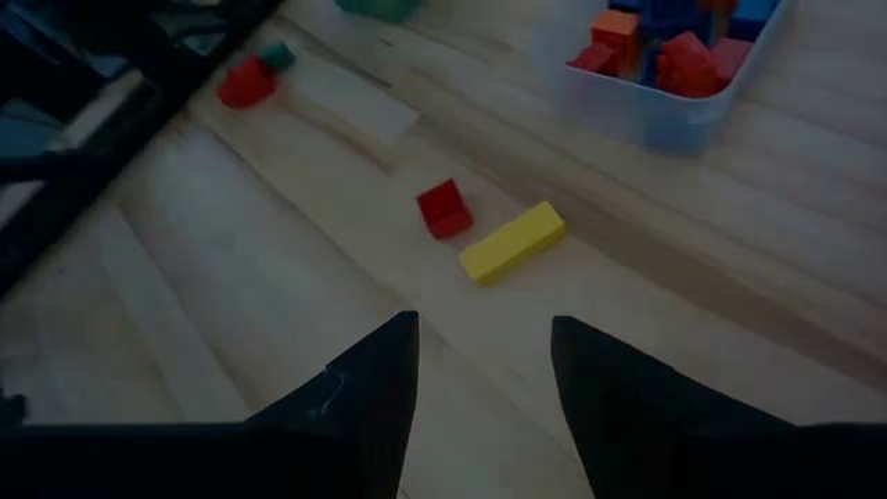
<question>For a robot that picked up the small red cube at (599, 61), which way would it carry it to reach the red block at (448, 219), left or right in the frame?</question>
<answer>left</answer>
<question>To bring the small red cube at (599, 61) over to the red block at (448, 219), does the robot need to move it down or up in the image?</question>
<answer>down</answer>
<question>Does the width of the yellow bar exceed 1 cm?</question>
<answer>Yes</answer>
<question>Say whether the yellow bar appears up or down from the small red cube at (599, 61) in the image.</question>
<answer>down</answer>
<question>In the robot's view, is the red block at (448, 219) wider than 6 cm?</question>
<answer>No</answer>
